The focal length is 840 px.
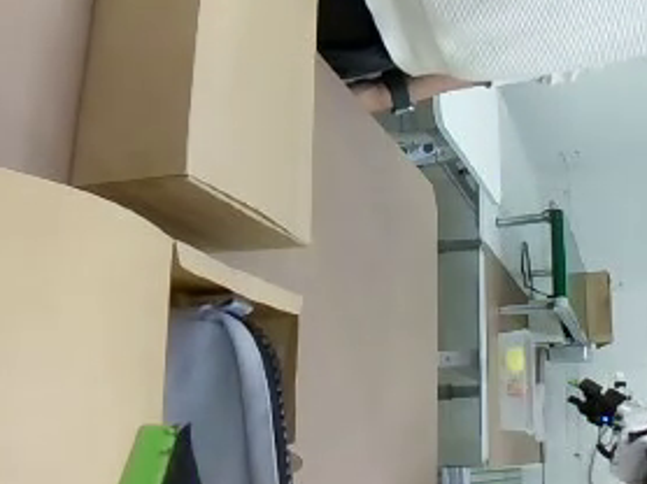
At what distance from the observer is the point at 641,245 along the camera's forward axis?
375.3 cm

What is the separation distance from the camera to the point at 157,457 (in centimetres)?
13.0

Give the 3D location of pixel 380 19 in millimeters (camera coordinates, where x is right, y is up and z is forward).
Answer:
(59, 239, 885)

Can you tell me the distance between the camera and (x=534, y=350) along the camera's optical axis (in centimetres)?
257.1

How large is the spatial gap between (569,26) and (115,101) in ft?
1.750

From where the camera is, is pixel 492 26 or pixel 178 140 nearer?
pixel 178 140

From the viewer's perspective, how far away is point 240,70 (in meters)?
0.533

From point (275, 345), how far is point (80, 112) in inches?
8.64

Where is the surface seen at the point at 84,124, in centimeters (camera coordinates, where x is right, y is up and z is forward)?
(-14.7, 7.1, 50.3)

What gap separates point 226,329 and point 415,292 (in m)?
0.678

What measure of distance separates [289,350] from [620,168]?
3.634 m

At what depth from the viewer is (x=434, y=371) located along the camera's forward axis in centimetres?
124.1

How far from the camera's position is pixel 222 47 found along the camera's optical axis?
51.0 cm

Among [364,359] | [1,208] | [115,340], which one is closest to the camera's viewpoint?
[1,208]

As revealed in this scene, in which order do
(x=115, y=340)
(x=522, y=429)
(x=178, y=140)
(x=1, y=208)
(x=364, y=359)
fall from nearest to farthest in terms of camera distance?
(x=1, y=208)
(x=115, y=340)
(x=178, y=140)
(x=364, y=359)
(x=522, y=429)

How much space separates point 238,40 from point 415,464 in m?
0.760

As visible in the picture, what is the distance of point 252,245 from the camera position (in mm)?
620

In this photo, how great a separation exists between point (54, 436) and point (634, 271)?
12.149 feet

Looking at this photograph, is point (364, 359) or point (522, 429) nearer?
point (364, 359)

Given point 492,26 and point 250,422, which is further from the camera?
point 492,26

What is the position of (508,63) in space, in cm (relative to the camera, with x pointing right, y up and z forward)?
(20.3, 19.7, 90.4)

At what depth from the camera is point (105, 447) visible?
386mm

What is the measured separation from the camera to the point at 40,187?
1.158ft
